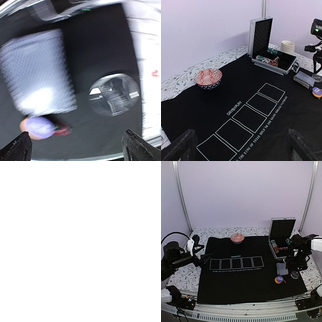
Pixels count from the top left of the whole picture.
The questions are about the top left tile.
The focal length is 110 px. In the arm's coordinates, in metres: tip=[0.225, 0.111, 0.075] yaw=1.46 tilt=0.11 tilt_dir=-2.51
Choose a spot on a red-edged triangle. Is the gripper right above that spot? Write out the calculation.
Red-edged triangle: pixel (63, 129)
Spot straight below the gripper: (79, 100)
Gap right in the image ~ -0.028 m
Gap up in the image ~ -0.057 m
Image right, in the arm's axes = (cos(yaw), sin(yaw)) = (cos(1.46), sin(1.46)) = (0.111, 0.994)
Image up, in the arm's axes = (-sin(yaw), cos(yaw)) = (-0.994, 0.111)
Move = gap right * image right + gap up * image up = -0.028 * (0.111, 0.994) + (-0.057) * (-0.994, 0.111) = (0.054, -0.034) m
New position = tip + move = (0.225, 0.111) + (0.054, -0.034) = (0.279, 0.077) m
Distance to move = sqrt(0.054**2 + (-0.034)**2) = 0.064 m
Lined up (within 0.02 m)? 0.064 >= 0.02, so no
